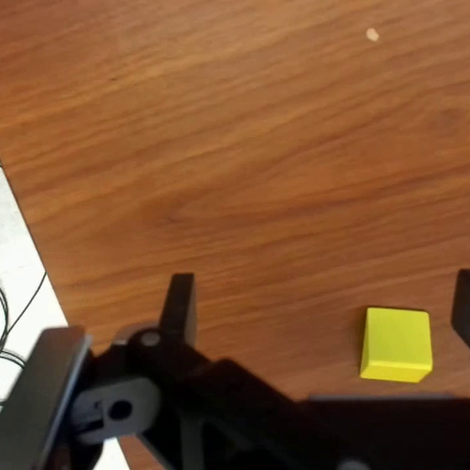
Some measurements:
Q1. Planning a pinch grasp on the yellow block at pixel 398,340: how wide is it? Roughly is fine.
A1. Around 3 cm across.

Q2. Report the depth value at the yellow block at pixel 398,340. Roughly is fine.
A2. It's roughly 24 cm from the lens.

